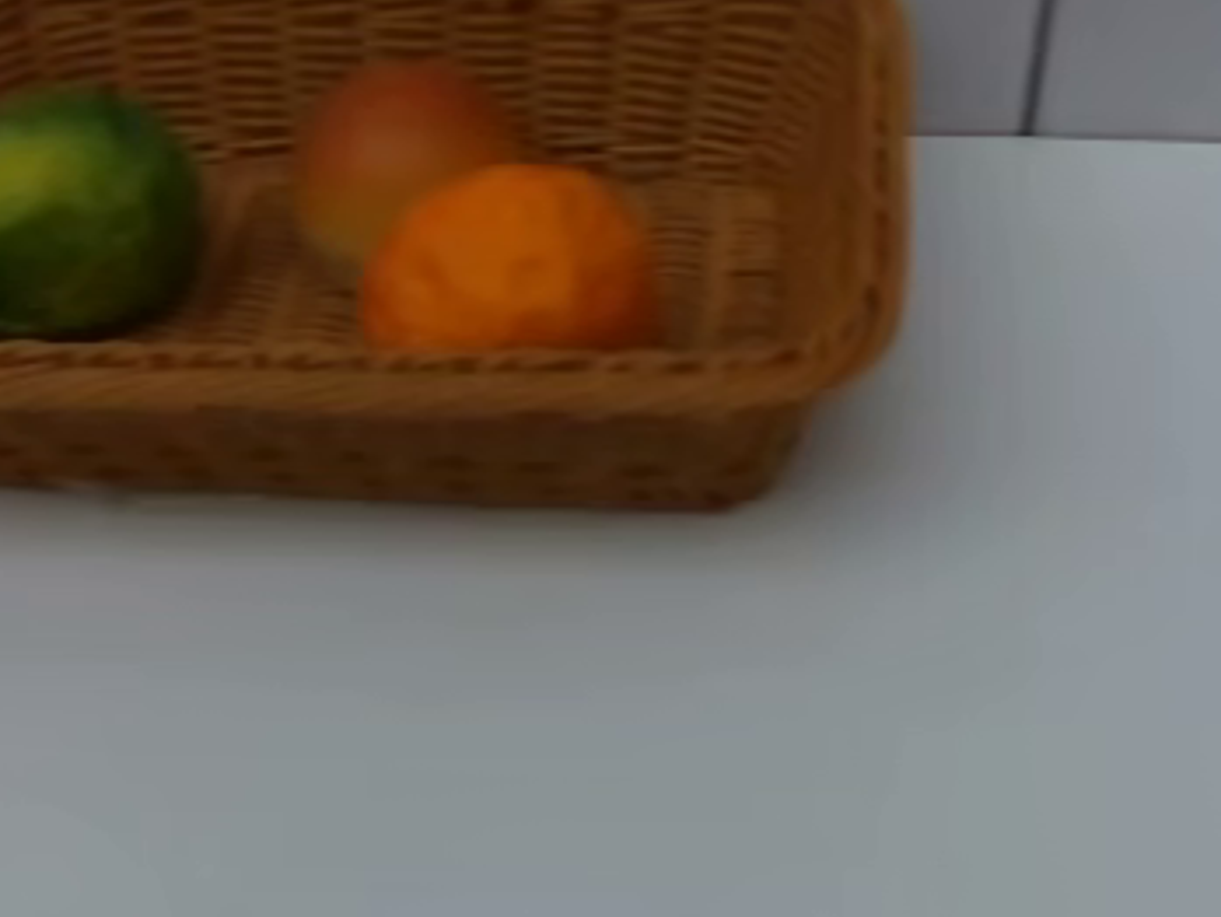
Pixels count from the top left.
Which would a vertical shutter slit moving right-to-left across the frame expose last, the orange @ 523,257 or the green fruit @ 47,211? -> The green fruit.
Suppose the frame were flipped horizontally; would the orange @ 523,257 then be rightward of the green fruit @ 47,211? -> No.
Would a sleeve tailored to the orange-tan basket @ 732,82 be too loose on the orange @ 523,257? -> Yes.
